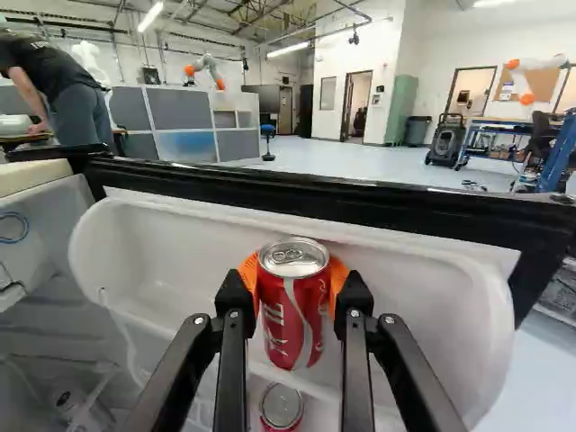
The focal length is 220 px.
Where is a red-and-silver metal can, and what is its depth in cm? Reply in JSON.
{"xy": [293, 315], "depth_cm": 15.7}
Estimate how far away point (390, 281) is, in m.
0.180
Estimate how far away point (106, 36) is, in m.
5.629
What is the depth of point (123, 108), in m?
2.659
